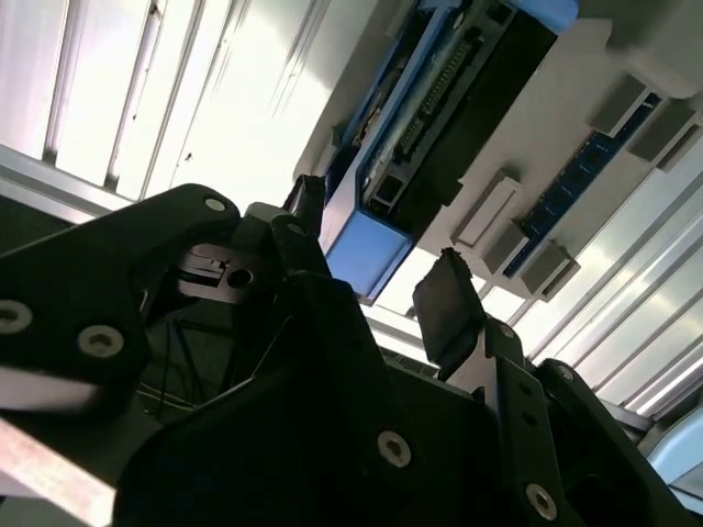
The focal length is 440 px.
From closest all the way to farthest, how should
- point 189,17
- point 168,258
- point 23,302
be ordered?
1. point 23,302
2. point 168,258
3. point 189,17

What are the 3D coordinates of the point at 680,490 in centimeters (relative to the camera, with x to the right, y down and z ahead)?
(31.5, 21.8, 41.1)

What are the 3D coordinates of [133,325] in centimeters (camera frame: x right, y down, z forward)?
(-3.2, 1.0, 6.5)

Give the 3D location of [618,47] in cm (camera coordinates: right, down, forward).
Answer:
(7.9, -6.3, 12.6)

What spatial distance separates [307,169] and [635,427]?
1.288 feet

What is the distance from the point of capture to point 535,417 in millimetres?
86

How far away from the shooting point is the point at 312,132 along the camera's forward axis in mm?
268

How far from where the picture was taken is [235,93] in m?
0.26

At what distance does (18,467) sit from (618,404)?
458 millimetres

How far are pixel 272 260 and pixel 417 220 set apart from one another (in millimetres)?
53

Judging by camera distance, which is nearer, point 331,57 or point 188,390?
point 331,57

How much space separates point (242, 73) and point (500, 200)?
0.17 metres

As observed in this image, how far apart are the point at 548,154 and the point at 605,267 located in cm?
11.1

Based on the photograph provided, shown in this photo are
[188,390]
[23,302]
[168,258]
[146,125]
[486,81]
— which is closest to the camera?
[23,302]

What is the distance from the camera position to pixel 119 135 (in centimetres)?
26.8

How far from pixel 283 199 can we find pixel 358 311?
21.3 cm

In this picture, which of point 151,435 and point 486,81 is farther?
point 486,81

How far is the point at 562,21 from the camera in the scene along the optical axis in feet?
0.33

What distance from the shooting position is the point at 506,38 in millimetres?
110

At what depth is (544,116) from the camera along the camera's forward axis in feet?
0.84

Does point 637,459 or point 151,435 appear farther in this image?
point 637,459

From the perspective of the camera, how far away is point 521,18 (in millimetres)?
107

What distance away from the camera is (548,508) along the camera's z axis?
6.6cm
